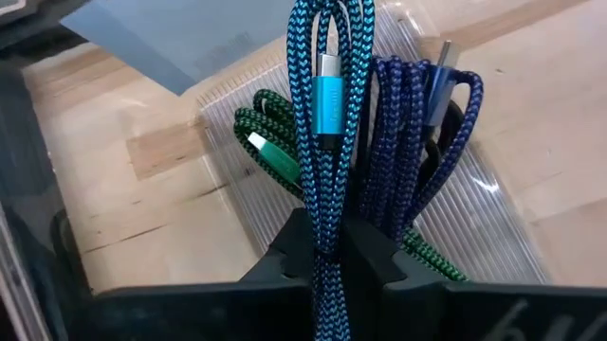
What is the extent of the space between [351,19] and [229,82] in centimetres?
9.4

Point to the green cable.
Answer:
(275, 152)

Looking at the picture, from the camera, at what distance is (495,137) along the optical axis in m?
0.15

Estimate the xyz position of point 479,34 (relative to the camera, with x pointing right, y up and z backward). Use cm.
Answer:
(8.6, 6.8, -15.0)

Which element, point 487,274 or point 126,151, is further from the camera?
point 126,151

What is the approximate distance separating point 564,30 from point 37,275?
0.29m

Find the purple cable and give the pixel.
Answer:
(408, 123)

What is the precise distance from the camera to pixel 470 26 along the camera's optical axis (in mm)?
151

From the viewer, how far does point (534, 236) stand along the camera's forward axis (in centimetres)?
14.4

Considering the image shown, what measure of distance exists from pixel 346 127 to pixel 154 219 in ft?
0.43

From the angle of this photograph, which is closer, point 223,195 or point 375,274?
point 375,274

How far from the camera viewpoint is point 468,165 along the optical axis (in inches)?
5.88

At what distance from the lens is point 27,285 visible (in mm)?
152

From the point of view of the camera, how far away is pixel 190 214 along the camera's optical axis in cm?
17.0

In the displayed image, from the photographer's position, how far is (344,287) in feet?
0.31

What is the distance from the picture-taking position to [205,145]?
170 millimetres

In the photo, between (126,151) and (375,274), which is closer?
(375,274)

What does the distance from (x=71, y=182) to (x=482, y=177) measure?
0.23 m

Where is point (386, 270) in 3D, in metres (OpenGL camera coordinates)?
(0.017, -0.021, -0.066)

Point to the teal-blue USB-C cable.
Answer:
(332, 95)
